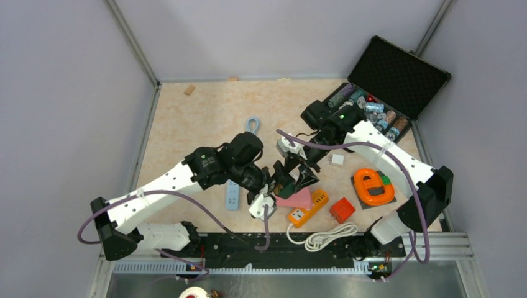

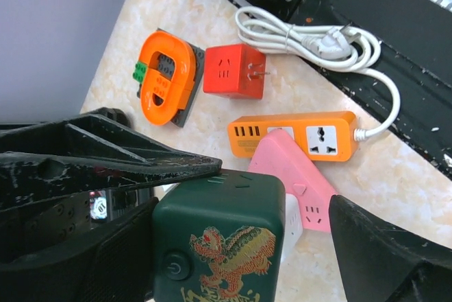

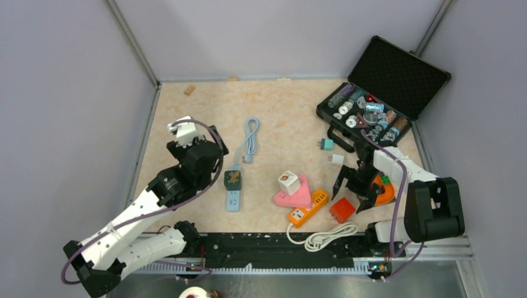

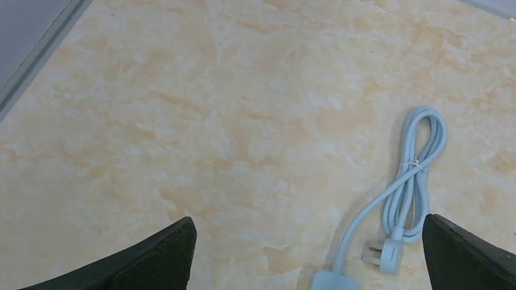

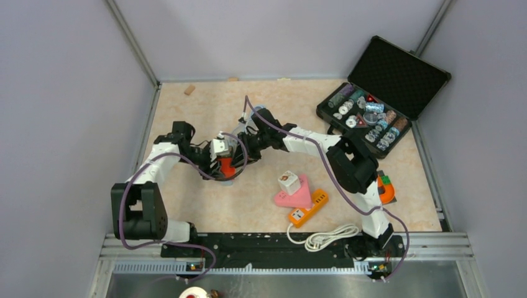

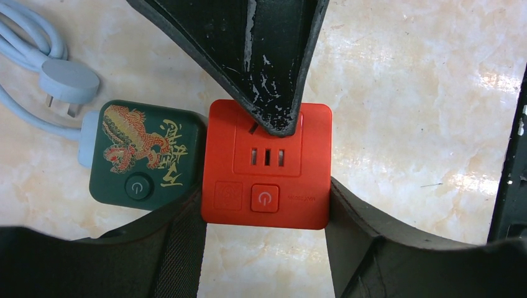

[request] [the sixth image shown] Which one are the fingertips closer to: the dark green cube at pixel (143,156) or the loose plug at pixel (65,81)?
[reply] dark green cube
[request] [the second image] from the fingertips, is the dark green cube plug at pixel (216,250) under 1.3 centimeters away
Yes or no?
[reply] no
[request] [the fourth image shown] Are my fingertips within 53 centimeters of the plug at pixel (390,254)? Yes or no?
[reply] yes
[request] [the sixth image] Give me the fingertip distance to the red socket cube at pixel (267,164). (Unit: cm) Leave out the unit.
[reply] 3
